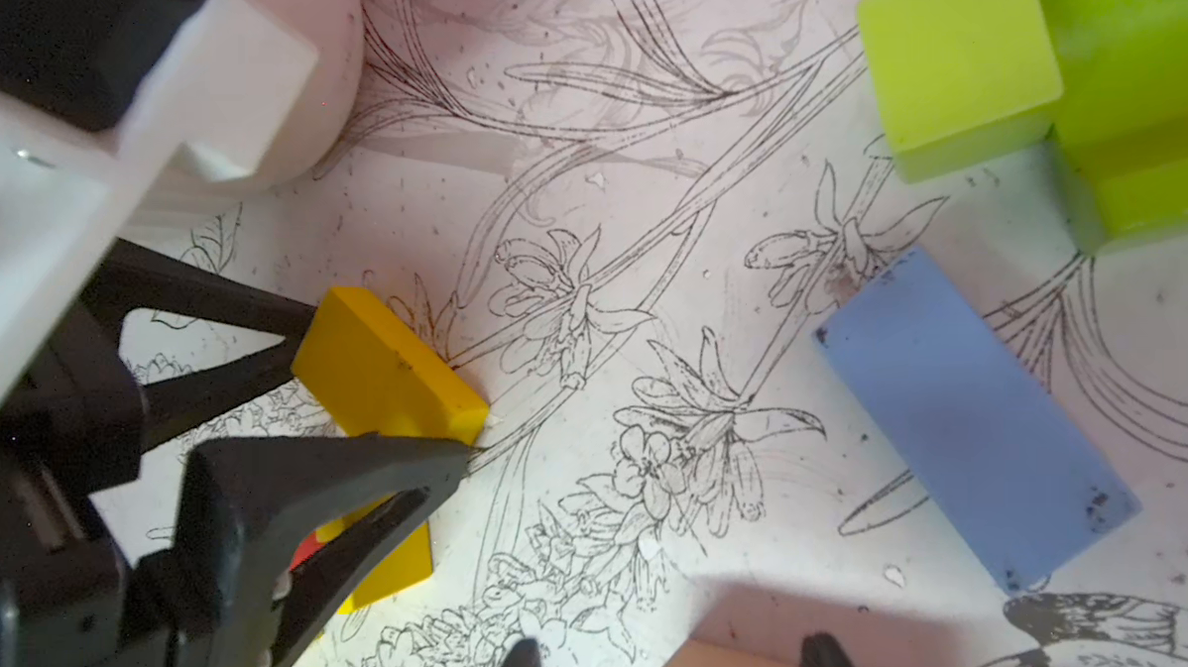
**Question:** Cutting the print down the middle and keeping only the left piece, would you still have most of the blue bar?
**Answer:** no

**Question:** Which side of the image has the blue bar in it, left or right?
**Answer:** right

